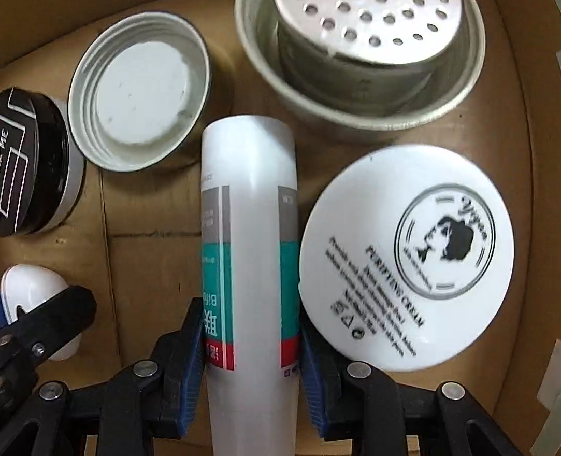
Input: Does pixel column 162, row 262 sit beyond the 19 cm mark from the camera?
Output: Nope.
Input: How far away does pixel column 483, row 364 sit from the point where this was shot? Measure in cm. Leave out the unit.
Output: 11.3
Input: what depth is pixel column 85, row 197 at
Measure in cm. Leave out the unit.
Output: 12.6
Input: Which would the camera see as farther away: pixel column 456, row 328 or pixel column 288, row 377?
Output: pixel column 288, row 377
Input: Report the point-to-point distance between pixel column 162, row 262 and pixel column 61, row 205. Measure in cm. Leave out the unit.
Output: 5.5
